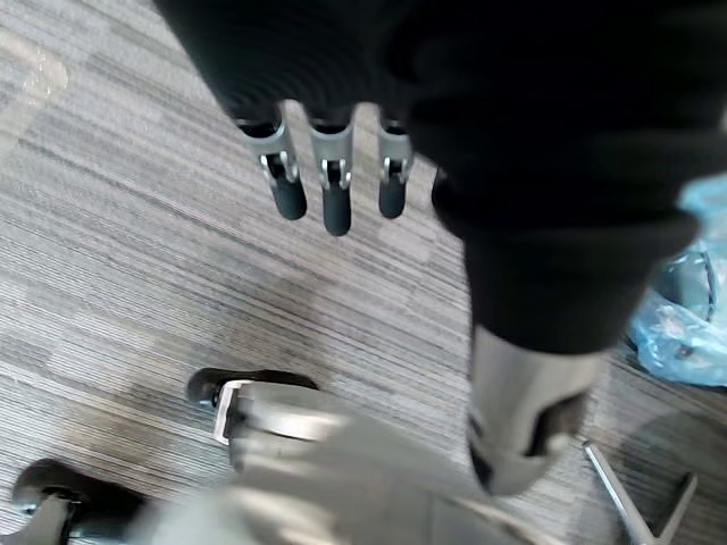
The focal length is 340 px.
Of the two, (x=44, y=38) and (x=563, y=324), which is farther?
(x=44, y=38)

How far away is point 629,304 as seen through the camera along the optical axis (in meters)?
0.06

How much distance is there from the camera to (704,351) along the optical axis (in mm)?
376

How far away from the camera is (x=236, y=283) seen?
0.54 meters

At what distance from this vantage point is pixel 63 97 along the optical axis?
498 millimetres

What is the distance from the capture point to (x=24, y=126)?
48.0 cm

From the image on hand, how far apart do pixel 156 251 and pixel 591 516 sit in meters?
0.93

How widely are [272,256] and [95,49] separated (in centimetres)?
40.8

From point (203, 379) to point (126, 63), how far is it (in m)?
0.50

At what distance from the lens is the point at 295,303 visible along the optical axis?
557mm

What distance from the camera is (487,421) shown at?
3.09 inches

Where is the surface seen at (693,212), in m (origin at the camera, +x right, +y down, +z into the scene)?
(0.049, -0.011, 0.053)

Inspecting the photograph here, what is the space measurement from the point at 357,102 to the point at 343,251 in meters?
0.52

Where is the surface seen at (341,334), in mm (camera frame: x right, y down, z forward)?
(-54, 86, 573)

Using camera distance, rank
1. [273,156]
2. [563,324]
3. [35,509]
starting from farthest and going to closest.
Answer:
[35,509] > [273,156] > [563,324]

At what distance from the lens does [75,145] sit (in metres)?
0.50

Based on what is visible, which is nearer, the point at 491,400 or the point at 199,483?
the point at 491,400

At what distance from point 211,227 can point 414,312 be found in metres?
0.36

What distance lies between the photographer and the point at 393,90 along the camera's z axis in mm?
61

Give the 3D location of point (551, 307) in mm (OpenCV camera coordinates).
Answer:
(29, 4, 56)

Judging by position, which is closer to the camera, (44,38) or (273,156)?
(273,156)

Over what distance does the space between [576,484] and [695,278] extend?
45.1 centimetres

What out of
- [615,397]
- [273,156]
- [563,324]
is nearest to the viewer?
[563,324]
